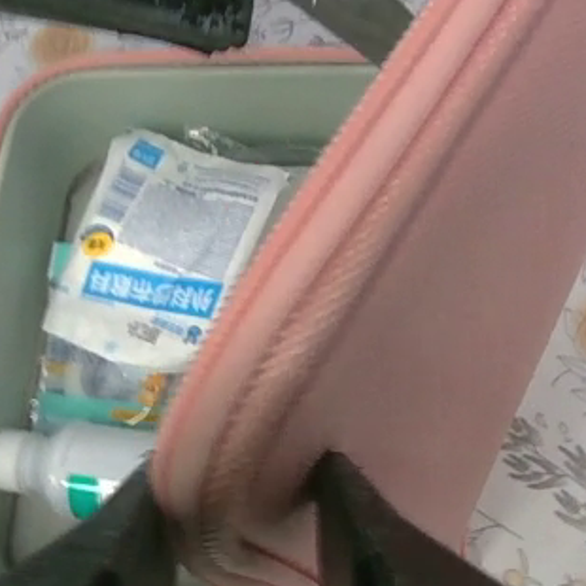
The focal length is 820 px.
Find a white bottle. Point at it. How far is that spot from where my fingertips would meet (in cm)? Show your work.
Where the fingertips would meet: pixel (247, 471), depth: about 14.9 cm
White bottle: pixel (68, 465), depth: about 36.9 cm
Ahead = object depth - fingertip depth = 36.9 - 14.9 = 22.0 cm
Right of the fingertips: about -8.2 cm
Down from the fingertips: about 2.5 cm
Total distance = sqrt(ahead^2 + right^2 + down^2) = sqrt(22.0^2 + (-8.2)^2 + 2.5^2) = 23.6 cm
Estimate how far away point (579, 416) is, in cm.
38.1
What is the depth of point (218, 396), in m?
0.11
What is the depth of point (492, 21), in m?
0.11
